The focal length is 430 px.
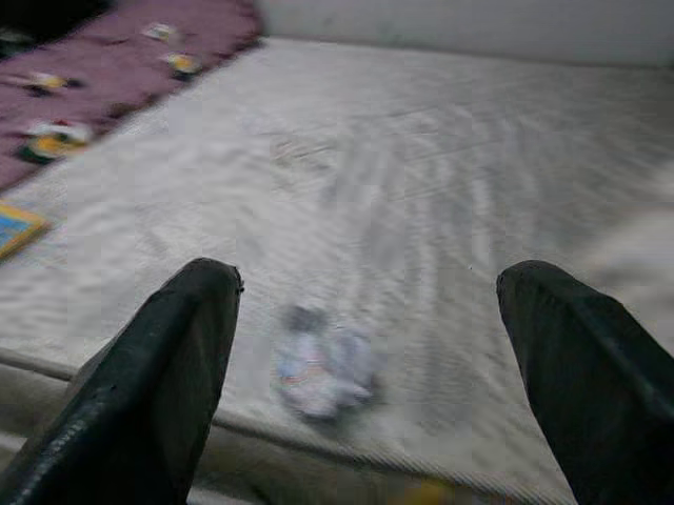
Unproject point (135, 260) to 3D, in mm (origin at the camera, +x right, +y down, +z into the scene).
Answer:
(-219, 11, 465)

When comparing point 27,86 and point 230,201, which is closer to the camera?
point 230,201

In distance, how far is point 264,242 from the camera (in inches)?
19.45

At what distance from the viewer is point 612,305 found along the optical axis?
74 millimetres

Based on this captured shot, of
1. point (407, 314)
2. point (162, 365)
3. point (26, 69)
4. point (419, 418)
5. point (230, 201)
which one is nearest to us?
point (162, 365)

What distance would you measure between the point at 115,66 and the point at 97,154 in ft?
1.426

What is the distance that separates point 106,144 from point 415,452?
682mm

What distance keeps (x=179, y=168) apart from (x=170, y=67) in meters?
0.488

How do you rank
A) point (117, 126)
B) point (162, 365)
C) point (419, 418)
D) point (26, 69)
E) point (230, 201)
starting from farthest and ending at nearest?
point (26, 69)
point (117, 126)
point (230, 201)
point (419, 418)
point (162, 365)

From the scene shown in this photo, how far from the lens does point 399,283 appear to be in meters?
0.441

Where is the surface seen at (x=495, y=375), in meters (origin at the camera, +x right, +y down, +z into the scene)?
(0.131, 0.103, 0.352)

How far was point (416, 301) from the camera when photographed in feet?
1.375

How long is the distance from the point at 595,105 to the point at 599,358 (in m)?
1.053

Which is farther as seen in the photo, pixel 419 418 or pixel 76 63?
pixel 76 63

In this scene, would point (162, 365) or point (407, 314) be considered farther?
point (407, 314)

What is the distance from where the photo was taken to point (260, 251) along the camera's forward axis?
1.571ft

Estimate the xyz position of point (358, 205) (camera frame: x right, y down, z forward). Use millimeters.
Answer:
(29, -59, 563)

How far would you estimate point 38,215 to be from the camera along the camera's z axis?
0.519m

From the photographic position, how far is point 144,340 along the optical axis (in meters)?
0.063

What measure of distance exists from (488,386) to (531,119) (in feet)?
2.251

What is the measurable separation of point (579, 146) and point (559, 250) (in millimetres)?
376

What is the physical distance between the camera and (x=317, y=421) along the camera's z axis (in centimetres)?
31.7

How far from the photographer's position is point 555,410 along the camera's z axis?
0.078 m
